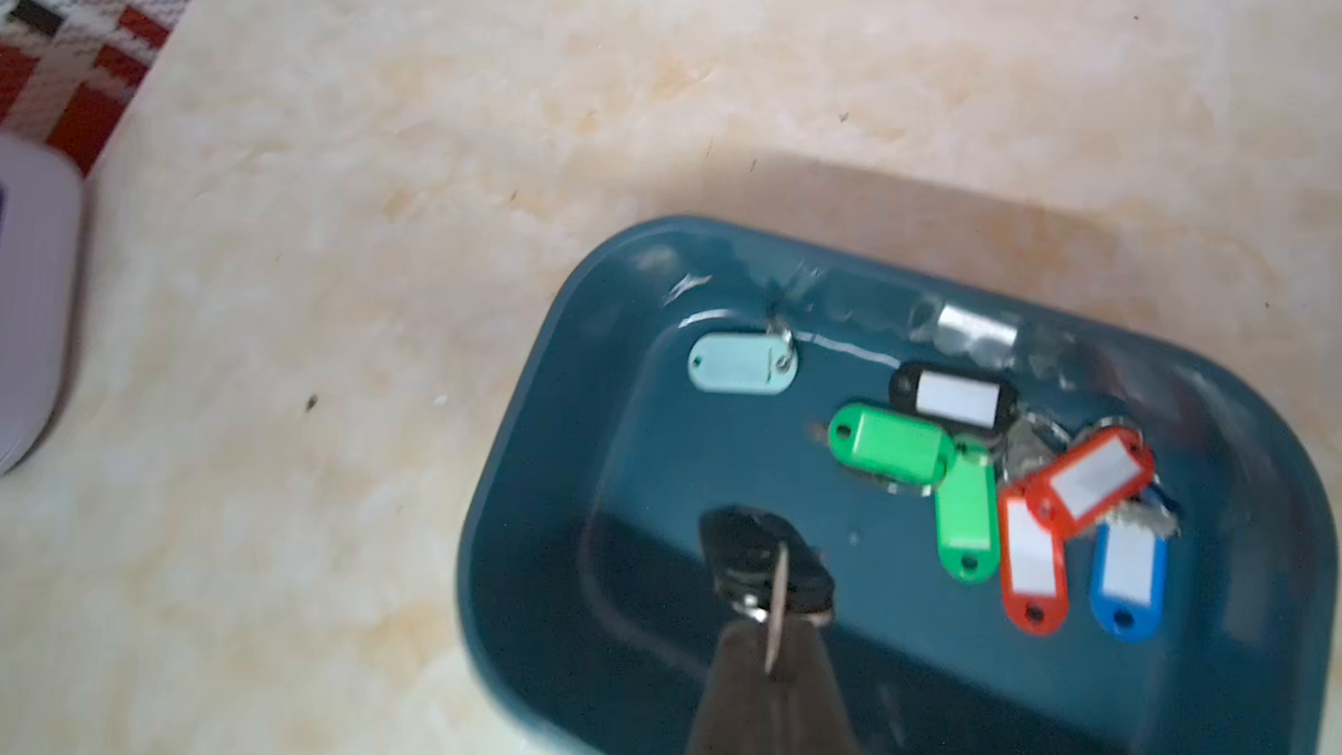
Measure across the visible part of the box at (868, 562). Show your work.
Physical size ≈ 25.2 cm
Endpoints: (489, 459), (1325, 688)
Size in pixels = √((1325 - 489)² + (688 - 459)²) = 867 px
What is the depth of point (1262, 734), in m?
0.166
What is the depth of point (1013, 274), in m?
0.262
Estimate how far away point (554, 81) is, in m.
0.344
